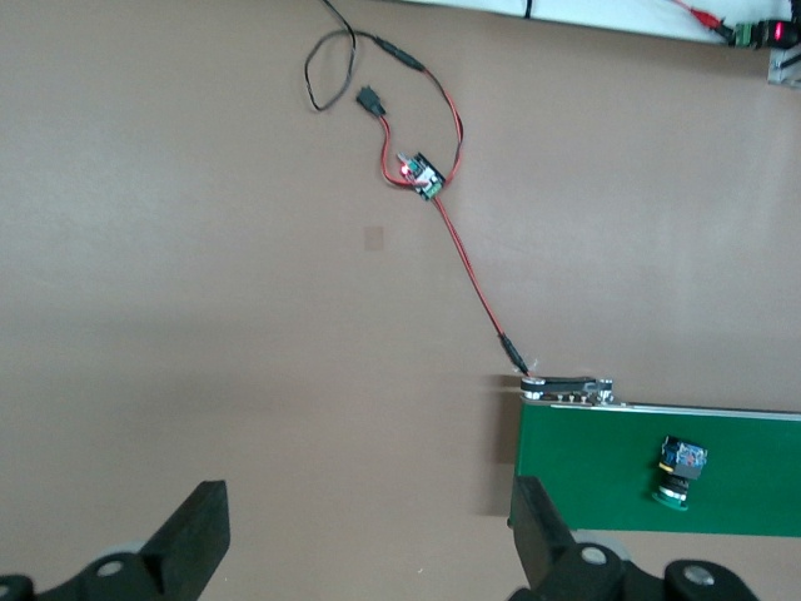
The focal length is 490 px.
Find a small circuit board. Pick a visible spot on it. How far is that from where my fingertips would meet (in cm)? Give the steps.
Where the fingertips would meet: pixel (374, 489), depth: about 16.4 cm
Small circuit board: pixel (418, 172), depth: about 58.3 cm
Forward = object depth - fingertip depth = 58.3 - 16.4 = 41.9 cm
Right of the fingertips: about 2.7 cm
Down from the fingertips: about -22.3 cm
Straight-line distance = sqrt(forward^2 + right^2 + down^2) = sqrt(41.9^2 + 2.7^2 + (-22.3)^2) = 47.5 cm
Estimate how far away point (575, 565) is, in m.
0.102
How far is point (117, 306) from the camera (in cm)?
58.3
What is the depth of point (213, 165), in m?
0.577
